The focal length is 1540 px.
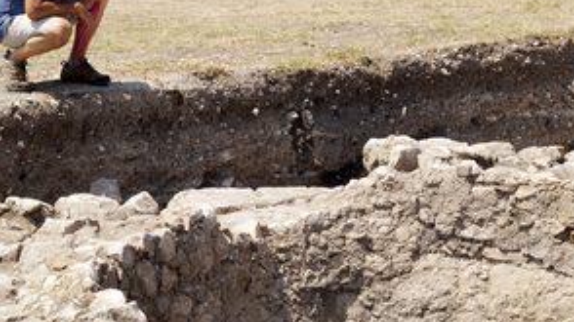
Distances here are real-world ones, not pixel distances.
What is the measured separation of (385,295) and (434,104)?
297 cm

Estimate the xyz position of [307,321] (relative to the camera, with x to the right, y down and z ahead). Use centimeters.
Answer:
(11, 82, 793)

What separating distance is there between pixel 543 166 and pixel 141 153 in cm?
240

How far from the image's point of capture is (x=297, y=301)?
789 centimetres

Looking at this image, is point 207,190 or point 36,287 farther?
point 207,190

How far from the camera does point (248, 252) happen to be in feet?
25.2

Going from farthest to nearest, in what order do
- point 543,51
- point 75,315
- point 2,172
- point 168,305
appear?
point 543,51 → point 2,172 → point 168,305 → point 75,315

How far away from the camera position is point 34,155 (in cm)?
878

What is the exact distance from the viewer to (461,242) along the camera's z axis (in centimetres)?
809

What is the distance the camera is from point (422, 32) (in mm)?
11711

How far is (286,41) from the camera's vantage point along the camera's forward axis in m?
11.3

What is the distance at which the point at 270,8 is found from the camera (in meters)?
13.7

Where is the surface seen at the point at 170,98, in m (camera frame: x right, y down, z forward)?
(-0.71, -0.38, 9.49)

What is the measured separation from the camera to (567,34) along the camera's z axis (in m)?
11.5

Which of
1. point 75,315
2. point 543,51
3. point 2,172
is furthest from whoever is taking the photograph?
point 543,51

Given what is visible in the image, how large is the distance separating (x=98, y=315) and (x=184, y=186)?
11.4 feet

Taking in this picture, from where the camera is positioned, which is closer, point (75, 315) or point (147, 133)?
point (75, 315)

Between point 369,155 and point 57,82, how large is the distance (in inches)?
76.7

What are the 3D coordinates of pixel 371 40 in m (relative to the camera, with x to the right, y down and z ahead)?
(0.63, -0.90, 11.42)

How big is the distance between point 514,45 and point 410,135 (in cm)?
128

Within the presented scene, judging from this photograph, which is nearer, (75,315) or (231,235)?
(75,315)

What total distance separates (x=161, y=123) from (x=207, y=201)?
1.28 meters

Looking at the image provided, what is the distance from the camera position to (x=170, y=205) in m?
8.27
